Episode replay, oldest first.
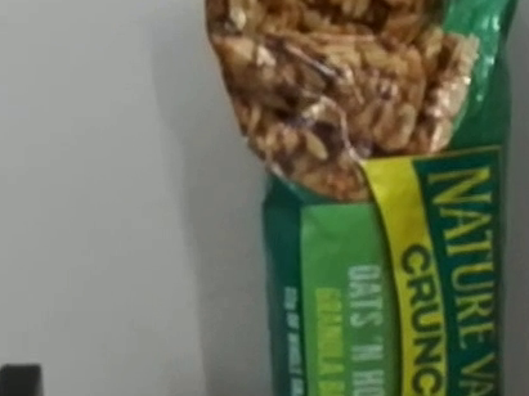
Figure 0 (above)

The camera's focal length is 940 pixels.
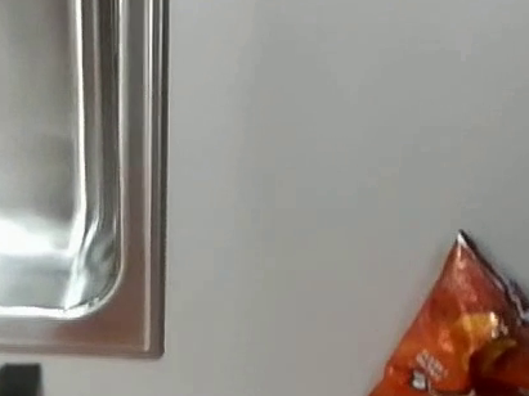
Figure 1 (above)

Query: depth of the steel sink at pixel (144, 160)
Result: 0.645 meters
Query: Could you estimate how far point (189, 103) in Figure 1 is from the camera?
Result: 0.637 meters
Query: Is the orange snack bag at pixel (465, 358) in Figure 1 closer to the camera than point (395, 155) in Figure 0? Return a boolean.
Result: false
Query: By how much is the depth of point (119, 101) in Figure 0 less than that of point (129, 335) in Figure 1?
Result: 0.512 meters
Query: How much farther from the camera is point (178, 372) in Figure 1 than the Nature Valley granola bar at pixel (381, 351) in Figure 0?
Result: 0.552 meters
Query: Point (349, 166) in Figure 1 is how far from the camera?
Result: 0.656 meters
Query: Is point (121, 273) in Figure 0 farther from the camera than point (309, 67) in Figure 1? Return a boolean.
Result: false
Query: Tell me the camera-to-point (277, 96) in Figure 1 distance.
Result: 0.637 meters
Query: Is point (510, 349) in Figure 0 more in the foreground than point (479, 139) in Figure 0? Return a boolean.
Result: false
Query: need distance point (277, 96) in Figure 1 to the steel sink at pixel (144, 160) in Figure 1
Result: 0.098 meters
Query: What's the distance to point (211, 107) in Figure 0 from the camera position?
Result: 0.178 meters
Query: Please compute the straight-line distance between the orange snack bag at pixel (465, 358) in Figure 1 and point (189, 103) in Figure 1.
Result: 0.248 meters
